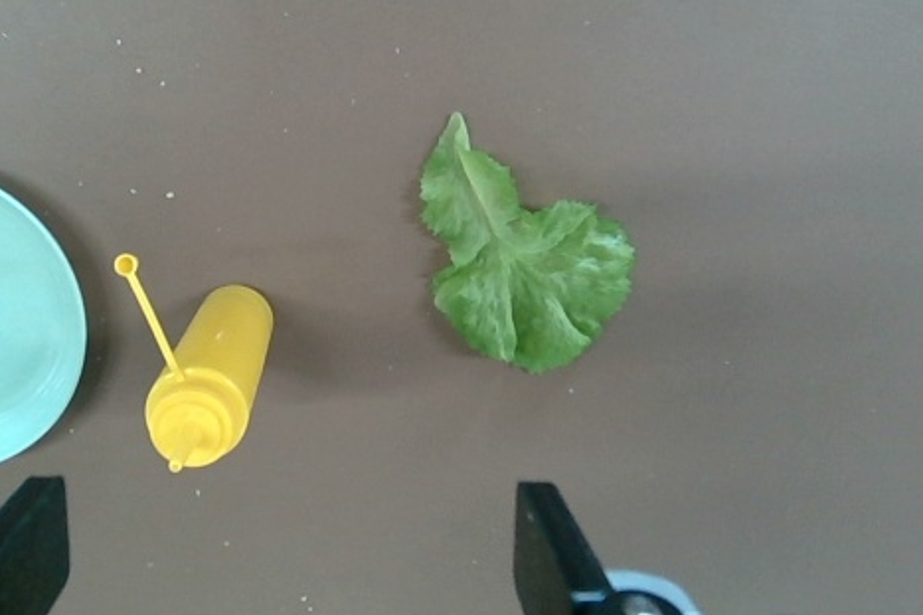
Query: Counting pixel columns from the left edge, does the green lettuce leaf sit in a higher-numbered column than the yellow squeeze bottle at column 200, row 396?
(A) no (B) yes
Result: B
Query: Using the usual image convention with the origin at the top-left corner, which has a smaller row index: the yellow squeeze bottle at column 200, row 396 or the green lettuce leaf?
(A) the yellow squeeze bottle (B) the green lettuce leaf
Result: B
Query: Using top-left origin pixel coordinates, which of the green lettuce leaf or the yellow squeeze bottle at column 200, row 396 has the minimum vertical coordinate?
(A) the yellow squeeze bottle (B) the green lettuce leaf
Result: B
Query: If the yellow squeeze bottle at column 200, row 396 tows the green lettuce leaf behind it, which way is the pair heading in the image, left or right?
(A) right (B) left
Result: B
